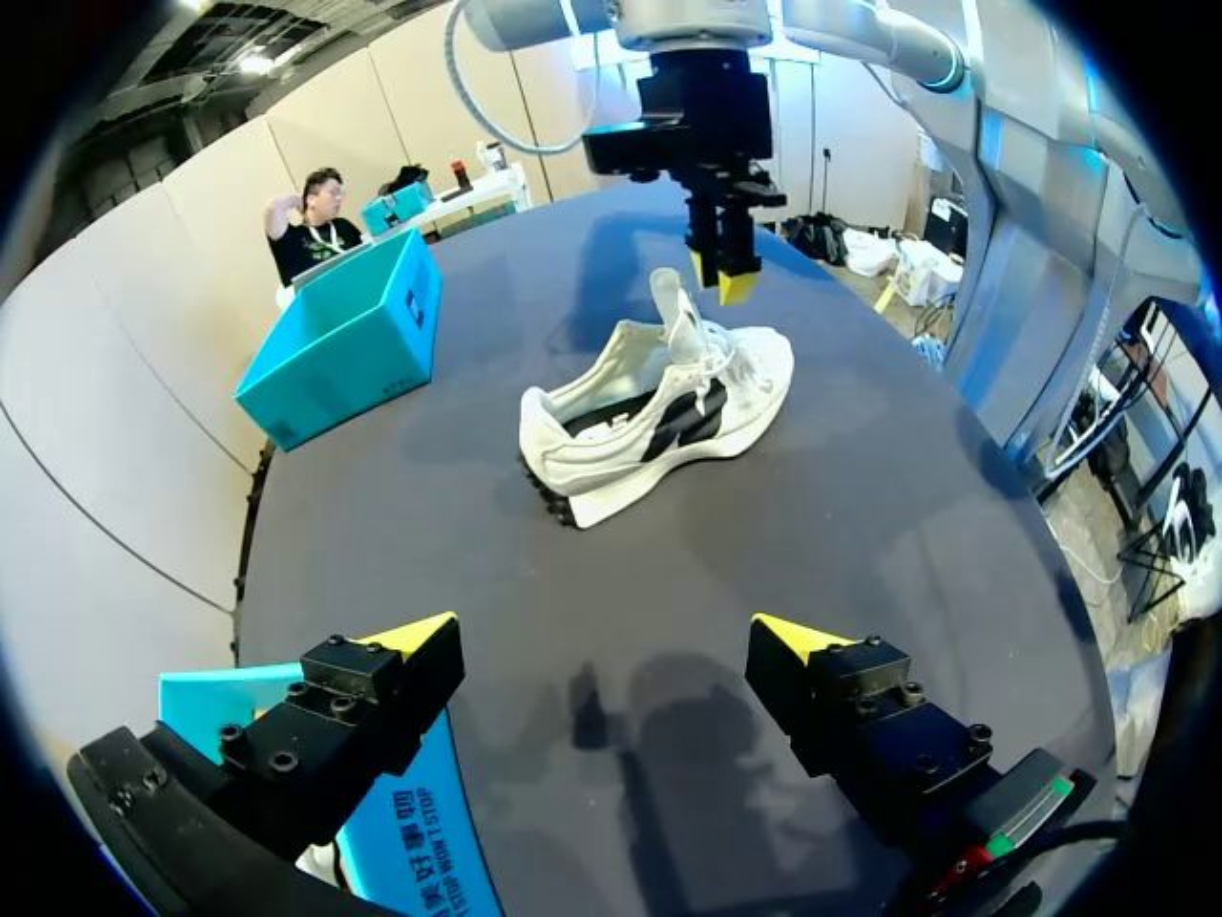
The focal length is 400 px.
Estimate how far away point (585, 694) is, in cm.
27.0
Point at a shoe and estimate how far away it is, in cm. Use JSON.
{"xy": [657, 411], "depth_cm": 30.1}
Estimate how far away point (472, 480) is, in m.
0.406
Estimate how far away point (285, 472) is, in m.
0.485
